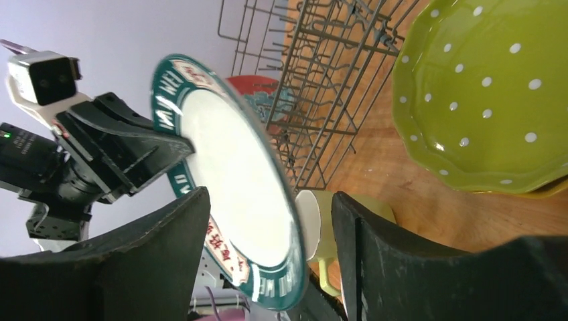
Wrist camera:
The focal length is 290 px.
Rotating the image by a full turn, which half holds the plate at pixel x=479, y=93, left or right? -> right
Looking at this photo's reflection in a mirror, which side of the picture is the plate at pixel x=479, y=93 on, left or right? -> left
